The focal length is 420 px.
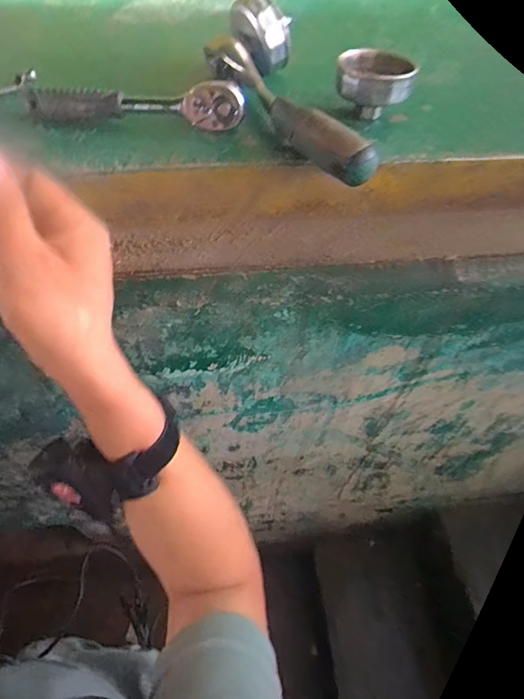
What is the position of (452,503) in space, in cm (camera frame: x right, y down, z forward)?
(31.1, 25.2, 69.5)

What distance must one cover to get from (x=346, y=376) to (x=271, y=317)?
142mm

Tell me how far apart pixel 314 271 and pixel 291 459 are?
1.299 feet

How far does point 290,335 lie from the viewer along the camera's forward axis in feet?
1.404

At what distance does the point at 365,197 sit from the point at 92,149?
24.2 cm

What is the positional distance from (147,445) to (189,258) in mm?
161

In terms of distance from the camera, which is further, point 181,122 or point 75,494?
point 181,122

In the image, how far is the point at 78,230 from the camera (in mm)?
243

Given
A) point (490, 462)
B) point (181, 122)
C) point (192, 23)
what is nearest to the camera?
point (181, 122)

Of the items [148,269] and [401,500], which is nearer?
[148,269]

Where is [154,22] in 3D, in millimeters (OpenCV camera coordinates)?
(-145, -440, 570)

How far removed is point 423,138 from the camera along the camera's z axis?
386 mm

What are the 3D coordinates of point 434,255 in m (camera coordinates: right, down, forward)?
(0.152, -0.083, 0.373)

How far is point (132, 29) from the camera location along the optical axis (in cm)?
55.5

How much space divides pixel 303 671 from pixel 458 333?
92.5 centimetres

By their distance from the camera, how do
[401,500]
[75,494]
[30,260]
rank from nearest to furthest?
[30,260], [75,494], [401,500]

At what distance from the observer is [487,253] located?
38.0 centimetres

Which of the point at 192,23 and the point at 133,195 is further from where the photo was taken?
the point at 192,23

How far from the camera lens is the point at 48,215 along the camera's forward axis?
240 mm

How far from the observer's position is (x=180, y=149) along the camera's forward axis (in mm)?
363

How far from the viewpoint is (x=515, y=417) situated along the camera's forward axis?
2.062 feet

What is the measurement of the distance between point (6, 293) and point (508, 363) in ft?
1.712

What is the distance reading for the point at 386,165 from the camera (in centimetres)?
36.5
